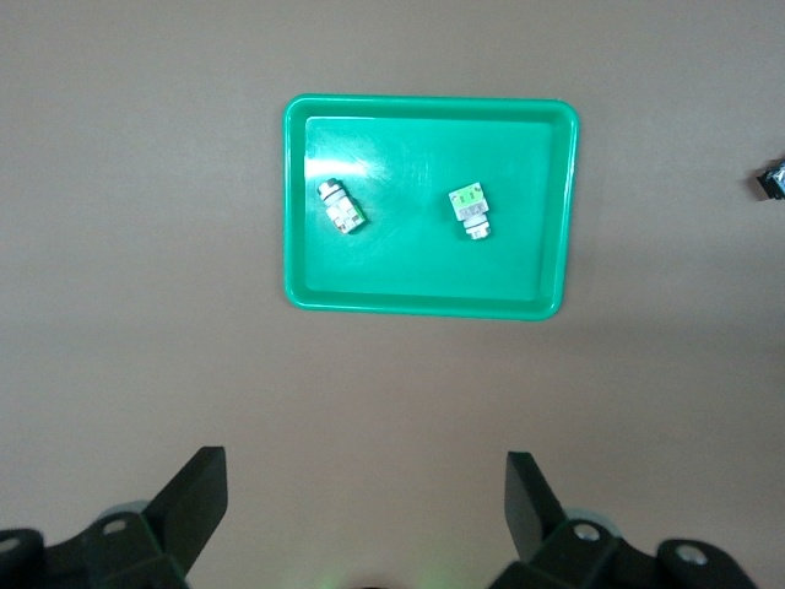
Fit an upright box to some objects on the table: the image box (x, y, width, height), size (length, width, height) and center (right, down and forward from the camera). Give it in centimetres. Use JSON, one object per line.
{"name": "green plastic tray", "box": [283, 94, 296, 226], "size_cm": [33.7, 25.5, 2.4], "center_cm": [3.8, -10.2, 57.2]}

